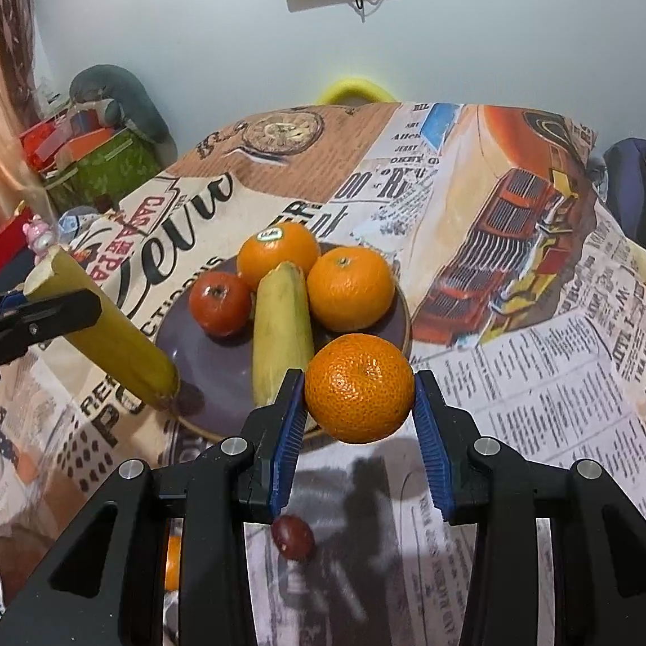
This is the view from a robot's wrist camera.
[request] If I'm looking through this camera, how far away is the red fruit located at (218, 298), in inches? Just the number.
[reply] 9.2
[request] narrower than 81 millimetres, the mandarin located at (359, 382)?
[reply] Yes.
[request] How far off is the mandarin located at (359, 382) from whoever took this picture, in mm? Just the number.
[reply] 101
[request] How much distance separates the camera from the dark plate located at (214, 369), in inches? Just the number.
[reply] 9.3
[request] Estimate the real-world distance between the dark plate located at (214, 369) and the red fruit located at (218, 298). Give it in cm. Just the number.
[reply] 5.3
